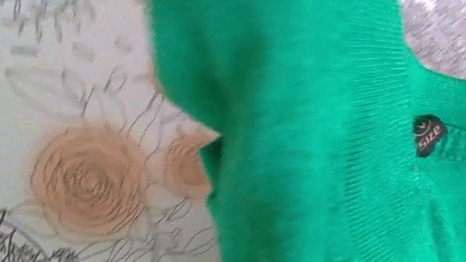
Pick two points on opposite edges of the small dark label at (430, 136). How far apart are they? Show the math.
Real span ≈ 1.2 cm
Edge pixels: (430, 115), (430, 153)
Span in the image = 153 - 115 = 38 px
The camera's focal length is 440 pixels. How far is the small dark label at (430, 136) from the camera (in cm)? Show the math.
Depth = focal length · real span / span in the image = 440 · 1.2 / 38 = 13.9 cm
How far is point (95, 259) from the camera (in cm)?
15.3
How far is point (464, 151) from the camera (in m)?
0.141
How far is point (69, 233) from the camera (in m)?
0.148
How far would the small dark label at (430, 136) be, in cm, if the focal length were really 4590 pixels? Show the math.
Depth = focal length · real span / span in the image = 4590 · 1.2 / 38 = 144.9 cm
